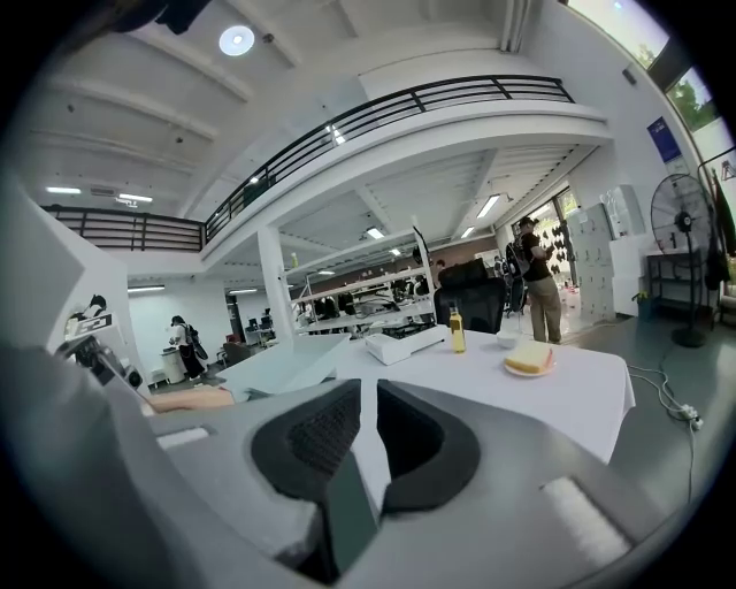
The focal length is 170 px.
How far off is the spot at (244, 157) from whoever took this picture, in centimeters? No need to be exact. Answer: Looks like 243 centimeters.
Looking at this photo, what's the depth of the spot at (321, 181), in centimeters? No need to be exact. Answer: 192 centimeters.
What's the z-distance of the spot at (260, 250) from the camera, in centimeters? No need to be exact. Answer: Somewhere near 235 centimeters.
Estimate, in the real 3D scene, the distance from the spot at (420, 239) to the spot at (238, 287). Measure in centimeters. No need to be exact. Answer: Somewhere around 531 centimeters.
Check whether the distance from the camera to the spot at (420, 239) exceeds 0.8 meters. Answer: Yes
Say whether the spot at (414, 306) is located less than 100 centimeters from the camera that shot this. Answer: No
